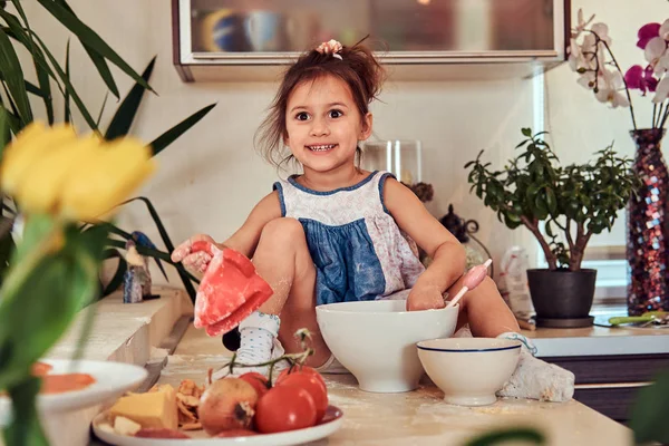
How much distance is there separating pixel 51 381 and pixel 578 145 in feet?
6.76

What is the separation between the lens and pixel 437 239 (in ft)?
5.08

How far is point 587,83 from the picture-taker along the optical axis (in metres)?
2.16

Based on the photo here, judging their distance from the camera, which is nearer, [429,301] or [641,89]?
[429,301]

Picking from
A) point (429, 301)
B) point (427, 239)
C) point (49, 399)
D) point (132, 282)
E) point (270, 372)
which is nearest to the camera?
point (49, 399)

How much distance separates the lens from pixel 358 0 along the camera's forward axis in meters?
2.05

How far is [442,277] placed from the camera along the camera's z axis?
1.39 metres

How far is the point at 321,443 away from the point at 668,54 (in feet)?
5.08

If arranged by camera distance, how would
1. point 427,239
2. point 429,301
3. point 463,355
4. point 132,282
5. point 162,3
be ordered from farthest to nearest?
point 162,3
point 132,282
point 427,239
point 429,301
point 463,355

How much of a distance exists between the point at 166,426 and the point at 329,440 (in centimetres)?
17

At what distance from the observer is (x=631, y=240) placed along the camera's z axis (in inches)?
86.4

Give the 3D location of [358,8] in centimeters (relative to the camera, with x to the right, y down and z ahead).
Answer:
(6, -49, 205)

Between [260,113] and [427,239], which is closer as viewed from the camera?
[427,239]

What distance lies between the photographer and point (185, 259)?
50.5 inches

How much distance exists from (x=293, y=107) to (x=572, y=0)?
114 centimetres

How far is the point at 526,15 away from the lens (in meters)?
2.07

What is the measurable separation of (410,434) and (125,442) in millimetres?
312

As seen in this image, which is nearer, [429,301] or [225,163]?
[429,301]

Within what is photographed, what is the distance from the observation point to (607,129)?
8.12 ft

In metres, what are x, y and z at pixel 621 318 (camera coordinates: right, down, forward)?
(0.64, 0.21, 2.00)

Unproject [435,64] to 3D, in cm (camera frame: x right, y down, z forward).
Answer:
(24, -38, 211)

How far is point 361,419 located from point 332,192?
656 mm

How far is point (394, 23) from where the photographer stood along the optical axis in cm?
206
